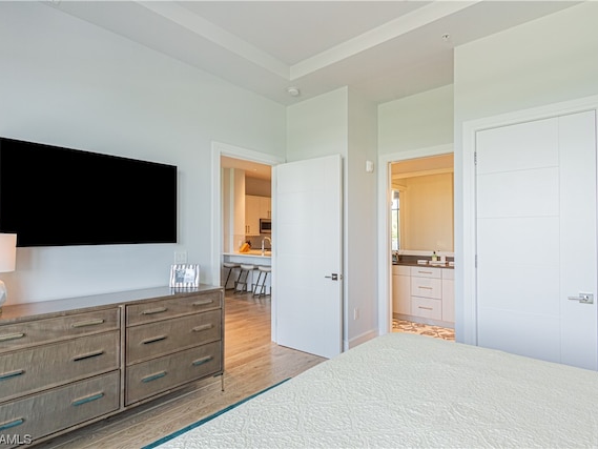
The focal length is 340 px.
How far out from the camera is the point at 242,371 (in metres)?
3.19

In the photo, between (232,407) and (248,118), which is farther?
(248,118)

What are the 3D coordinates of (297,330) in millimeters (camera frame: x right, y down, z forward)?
(-12, 1208, 3847)

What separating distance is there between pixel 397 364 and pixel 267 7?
8.38 feet

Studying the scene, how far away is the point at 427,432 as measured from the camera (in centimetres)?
108

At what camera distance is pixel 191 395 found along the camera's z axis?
271cm

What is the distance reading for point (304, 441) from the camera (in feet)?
3.37

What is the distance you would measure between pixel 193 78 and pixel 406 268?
12.3ft

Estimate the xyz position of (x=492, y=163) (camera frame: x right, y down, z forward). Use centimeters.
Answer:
(147, -46, 258)

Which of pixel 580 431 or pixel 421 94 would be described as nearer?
pixel 580 431

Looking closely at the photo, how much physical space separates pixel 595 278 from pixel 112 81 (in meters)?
3.68

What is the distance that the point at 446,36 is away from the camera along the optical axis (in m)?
2.65

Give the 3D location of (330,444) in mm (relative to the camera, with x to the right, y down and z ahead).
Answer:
(94, 658, 1014)

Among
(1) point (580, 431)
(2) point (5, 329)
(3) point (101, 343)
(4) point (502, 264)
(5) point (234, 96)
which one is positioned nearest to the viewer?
(1) point (580, 431)

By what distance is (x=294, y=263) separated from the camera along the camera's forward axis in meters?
3.87

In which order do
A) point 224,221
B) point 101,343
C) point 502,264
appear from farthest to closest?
point 224,221 > point 502,264 > point 101,343

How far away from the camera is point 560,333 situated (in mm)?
2296

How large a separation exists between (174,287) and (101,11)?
208 cm

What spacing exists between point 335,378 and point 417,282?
3.74m

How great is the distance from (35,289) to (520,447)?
2.68 m

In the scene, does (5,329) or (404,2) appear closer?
(5,329)

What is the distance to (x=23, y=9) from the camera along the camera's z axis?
7.23 feet

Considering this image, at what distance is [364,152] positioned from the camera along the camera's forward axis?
389cm
